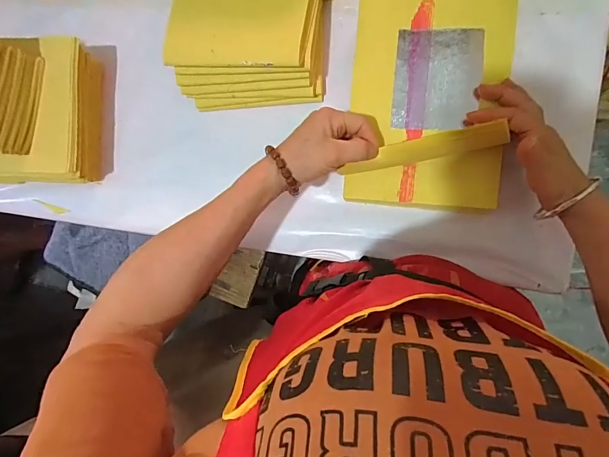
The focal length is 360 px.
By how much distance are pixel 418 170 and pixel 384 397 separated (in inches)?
11.04

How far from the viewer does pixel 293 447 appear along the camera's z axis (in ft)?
0.477

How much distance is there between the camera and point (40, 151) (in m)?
0.441

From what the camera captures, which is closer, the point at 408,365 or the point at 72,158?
the point at 408,365

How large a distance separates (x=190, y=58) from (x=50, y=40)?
0.188m

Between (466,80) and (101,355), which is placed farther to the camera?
(466,80)

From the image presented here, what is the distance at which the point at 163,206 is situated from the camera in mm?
504

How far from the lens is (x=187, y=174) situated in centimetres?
50.5

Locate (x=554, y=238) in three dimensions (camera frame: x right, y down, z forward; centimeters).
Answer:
(27.7, 1.1, 39.5)

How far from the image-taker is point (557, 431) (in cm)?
13.7

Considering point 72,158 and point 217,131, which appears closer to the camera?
point 72,158

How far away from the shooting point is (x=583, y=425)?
138 millimetres

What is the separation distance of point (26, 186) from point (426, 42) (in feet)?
1.846

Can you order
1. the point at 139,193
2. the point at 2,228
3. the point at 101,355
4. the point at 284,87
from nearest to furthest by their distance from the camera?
1. the point at 101,355
2. the point at 284,87
3. the point at 139,193
4. the point at 2,228

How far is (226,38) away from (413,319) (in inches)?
13.75

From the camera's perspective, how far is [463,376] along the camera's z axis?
0.506 feet

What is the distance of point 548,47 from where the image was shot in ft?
1.272

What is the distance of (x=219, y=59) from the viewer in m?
0.388

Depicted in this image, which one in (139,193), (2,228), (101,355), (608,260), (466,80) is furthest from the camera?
(2,228)

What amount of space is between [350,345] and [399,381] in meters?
0.029

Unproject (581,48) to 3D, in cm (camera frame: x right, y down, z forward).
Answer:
(29.7, -19.3, 38.1)

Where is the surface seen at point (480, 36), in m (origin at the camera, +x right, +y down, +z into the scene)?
(0.179, -0.195, 0.363)

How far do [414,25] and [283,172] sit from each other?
0.217 m
